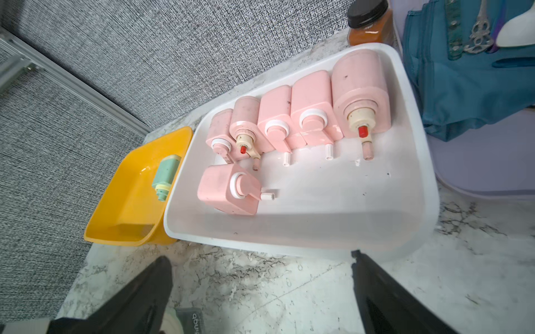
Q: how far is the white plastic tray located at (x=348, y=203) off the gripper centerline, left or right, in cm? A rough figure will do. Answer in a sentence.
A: The left/right displacement of the white plastic tray located at (x=348, y=203) relative to the tool tip is 11 centimetres right.
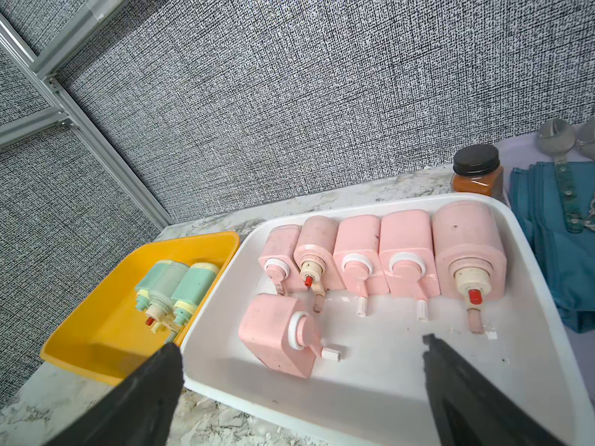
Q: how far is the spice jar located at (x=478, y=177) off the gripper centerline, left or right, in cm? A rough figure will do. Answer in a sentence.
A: The left/right displacement of the spice jar located at (x=478, y=177) relative to the tool tip is 20 centimetres right.
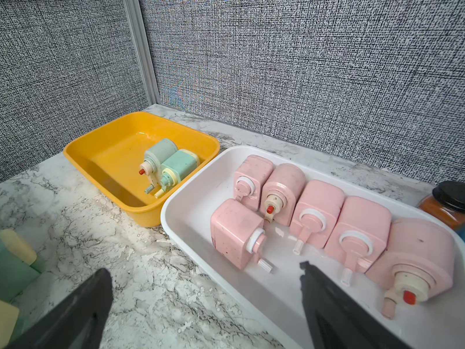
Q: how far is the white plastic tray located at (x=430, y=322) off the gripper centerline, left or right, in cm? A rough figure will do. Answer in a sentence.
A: The left/right displacement of the white plastic tray located at (x=430, y=322) relative to the tool tip is 26 centimetres right.
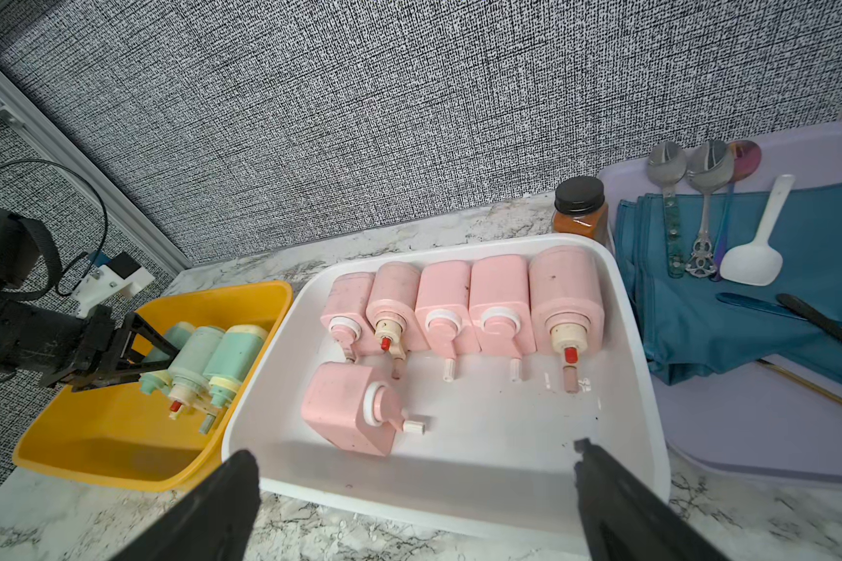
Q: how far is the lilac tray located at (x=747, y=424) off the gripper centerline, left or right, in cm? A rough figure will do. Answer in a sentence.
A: The left/right displacement of the lilac tray located at (x=747, y=424) relative to the tool tip is 24 centimetres right.
